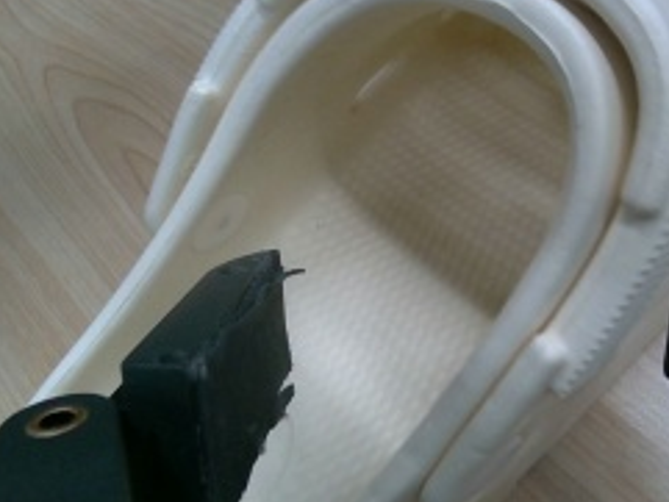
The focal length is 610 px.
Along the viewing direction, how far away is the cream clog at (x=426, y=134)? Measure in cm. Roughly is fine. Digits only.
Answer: 19
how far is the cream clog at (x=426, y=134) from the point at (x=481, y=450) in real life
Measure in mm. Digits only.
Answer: 126
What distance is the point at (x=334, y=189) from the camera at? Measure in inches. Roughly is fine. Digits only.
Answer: 8
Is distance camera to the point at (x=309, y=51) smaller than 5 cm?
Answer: No
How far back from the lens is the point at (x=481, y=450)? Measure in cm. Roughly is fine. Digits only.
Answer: 9
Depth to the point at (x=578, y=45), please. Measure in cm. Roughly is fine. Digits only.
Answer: 7
